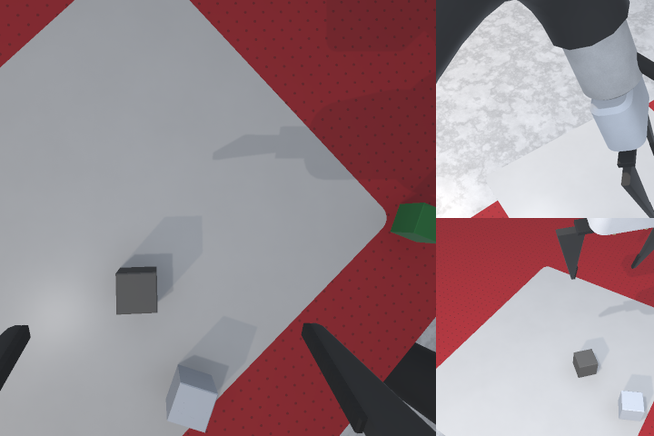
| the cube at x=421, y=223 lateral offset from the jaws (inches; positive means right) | 9 |
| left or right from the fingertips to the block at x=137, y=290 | left |
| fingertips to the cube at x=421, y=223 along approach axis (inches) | 7 |
